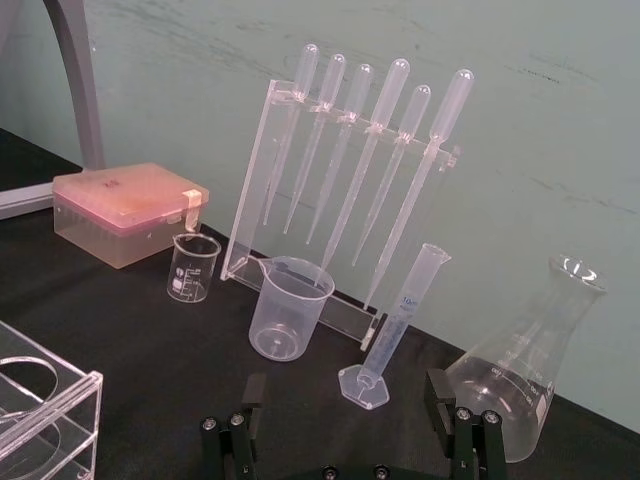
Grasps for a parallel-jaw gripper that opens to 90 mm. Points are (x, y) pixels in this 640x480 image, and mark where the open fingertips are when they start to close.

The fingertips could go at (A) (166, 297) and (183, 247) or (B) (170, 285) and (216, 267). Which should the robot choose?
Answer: A

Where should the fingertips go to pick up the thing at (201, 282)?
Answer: [[166, 248], [221, 301]]

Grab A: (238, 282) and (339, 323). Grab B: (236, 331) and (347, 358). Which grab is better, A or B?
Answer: A

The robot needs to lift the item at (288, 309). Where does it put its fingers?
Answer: [[240, 287], [335, 320]]

